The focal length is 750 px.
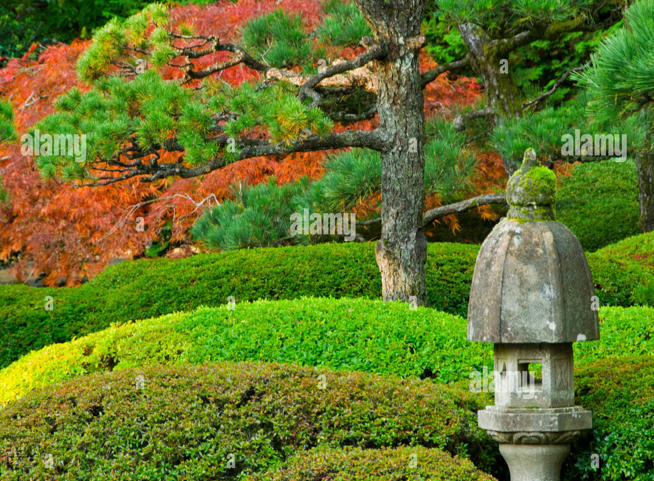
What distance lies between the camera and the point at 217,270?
7.84 metres

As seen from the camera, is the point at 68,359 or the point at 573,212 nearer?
the point at 68,359

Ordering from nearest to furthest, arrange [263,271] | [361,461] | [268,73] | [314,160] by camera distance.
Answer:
[361,461]
[268,73]
[263,271]
[314,160]

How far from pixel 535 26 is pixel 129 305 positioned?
5.41m

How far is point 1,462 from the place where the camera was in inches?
142

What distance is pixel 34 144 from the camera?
6137 millimetres

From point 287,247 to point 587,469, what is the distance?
5049mm

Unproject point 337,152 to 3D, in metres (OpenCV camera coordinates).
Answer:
(0.12, -1.10, 9.36)

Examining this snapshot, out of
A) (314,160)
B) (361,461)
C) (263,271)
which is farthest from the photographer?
(314,160)

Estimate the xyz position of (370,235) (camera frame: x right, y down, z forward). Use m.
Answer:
(0.72, -0.07, 12.24)

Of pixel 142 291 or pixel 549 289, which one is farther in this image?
pixel 142 291

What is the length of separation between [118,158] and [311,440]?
10.5 ft

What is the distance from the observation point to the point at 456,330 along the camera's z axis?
5335mm

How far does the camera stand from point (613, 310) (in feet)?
19.8

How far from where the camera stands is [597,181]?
48.1ft

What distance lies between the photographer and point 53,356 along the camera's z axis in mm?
5953

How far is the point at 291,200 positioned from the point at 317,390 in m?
4.72

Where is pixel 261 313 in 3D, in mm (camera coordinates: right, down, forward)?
(-508, 560, 5750)

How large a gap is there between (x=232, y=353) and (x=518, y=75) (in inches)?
475

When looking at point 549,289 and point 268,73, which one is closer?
point 549,289

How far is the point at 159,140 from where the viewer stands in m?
5.66

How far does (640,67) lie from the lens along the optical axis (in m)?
3.06

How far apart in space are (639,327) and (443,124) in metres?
3.61
